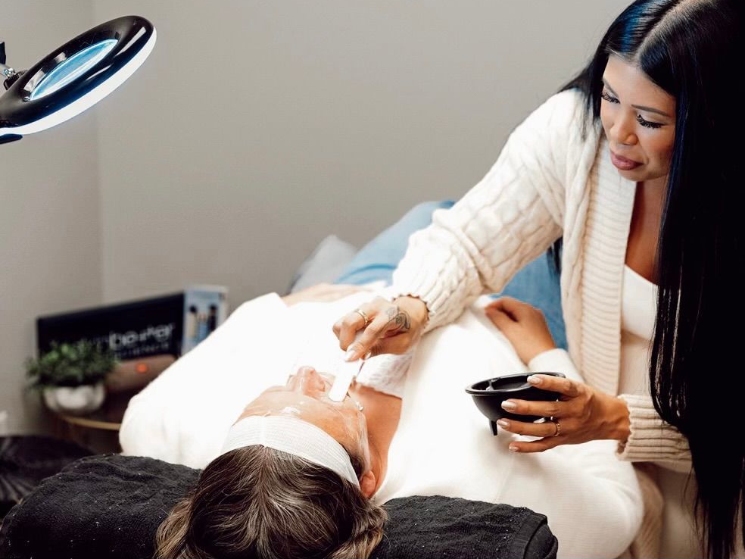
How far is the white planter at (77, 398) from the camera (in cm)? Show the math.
Endpoints: (43, 401), (105, 396)
Real size ≈ 17.1 cm
Size in the image = √((105 − 43)² + (401 − 396)²) = 62 px
Focal length ≈ 890 px
Depth = focal length × real size / size in the image = 890 × 17.1 / 62 = 245.5 cm
